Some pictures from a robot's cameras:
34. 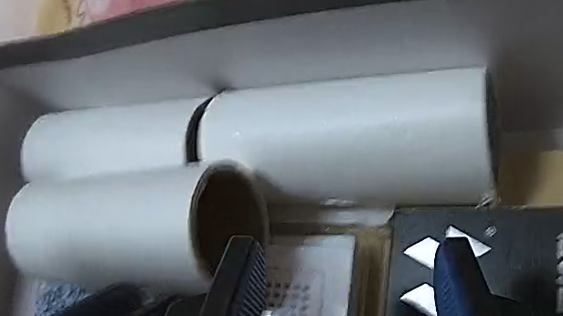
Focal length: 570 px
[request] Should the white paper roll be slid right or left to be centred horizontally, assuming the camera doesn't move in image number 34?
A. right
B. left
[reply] B
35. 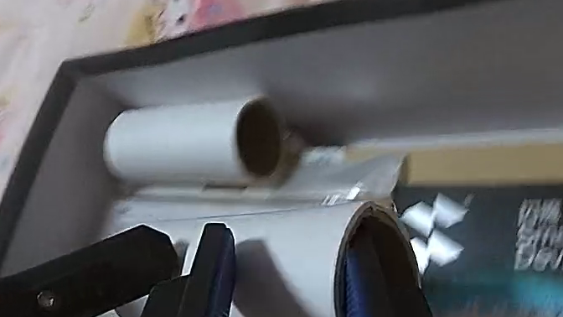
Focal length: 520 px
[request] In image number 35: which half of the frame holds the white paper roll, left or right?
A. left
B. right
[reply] A
